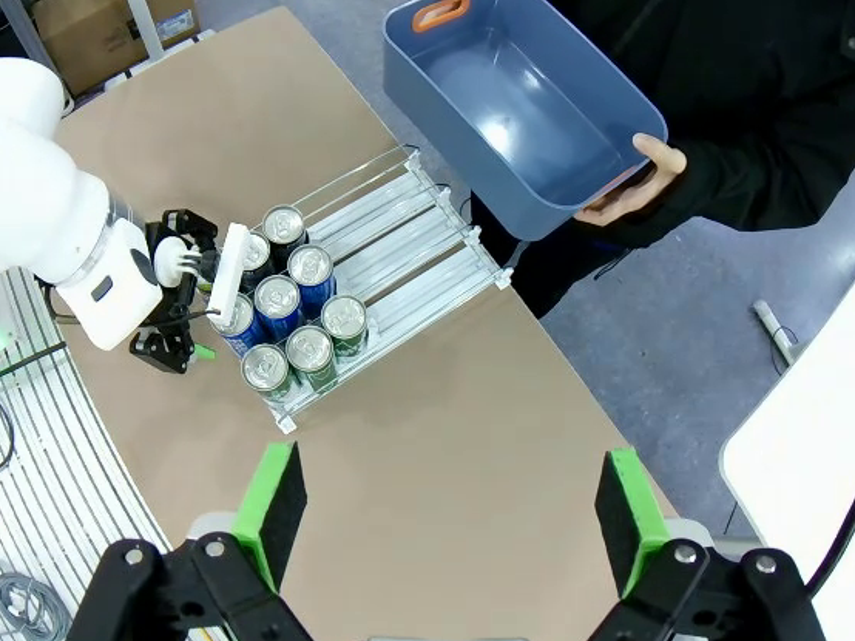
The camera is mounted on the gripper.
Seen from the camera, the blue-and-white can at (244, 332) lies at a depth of 59.7cm.
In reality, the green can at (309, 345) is 4.8cm wide.
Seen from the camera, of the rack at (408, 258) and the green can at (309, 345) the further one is the rack.
